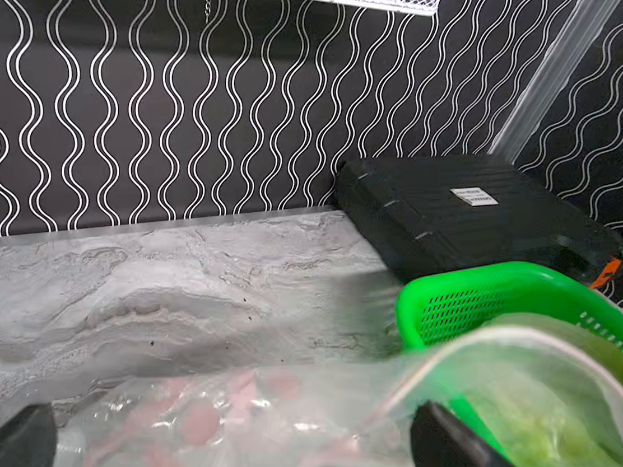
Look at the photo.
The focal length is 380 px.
1. Give the depth of pixel <51, 79> relative to the camera.
35.6 cm
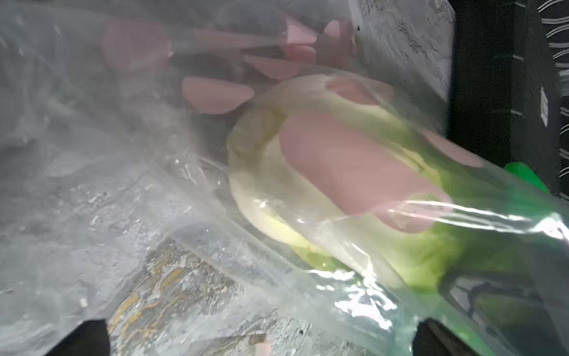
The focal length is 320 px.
2. Give the depth of pixel <194, 120> relative to the camera.
17.3 cm
